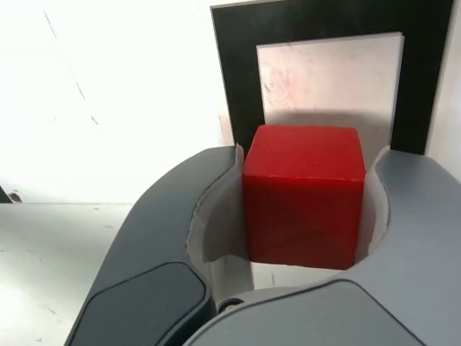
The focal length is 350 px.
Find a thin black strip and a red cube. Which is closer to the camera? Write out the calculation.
Thin black strip: pixel (414, 11), depth ≈ 13.9 cm
Red cube: pixel (323, 212), depth ≈ 11.3 cm
Depths: 11.3 < 13.9
Closer to the camera: red cube
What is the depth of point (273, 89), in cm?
16.7
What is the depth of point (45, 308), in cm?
33.7
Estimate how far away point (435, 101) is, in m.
0.16
